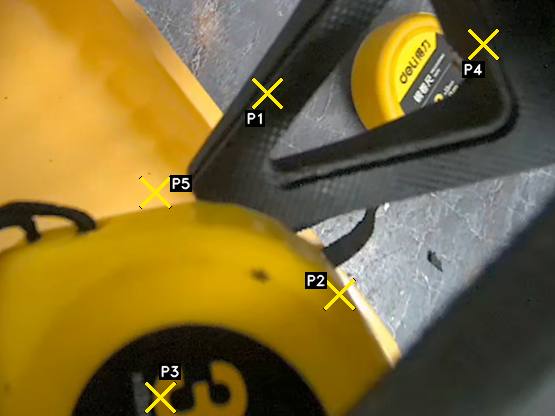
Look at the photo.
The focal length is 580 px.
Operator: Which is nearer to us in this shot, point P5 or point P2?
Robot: point P2
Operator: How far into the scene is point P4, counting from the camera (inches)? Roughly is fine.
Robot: 4
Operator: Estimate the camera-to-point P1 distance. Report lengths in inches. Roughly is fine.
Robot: 4
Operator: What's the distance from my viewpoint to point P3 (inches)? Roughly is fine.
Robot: 3
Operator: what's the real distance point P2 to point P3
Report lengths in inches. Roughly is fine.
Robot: 1
